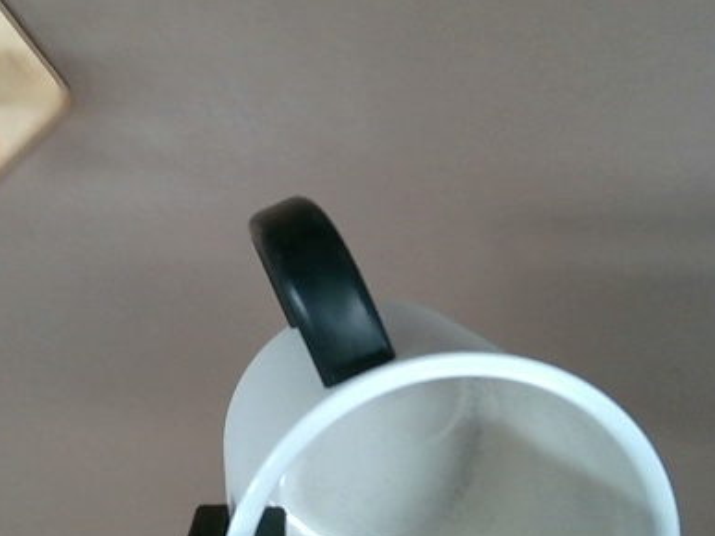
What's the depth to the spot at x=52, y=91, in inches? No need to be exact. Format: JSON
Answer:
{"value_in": 17}
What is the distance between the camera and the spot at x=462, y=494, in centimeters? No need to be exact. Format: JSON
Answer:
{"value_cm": 22}
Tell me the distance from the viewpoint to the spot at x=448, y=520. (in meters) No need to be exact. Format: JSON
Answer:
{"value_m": 0.22}
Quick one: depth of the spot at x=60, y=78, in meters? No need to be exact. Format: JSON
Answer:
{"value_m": 0.44}
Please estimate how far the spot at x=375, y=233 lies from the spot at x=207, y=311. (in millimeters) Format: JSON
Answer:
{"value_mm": 119}
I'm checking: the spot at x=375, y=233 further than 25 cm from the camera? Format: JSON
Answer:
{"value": true}
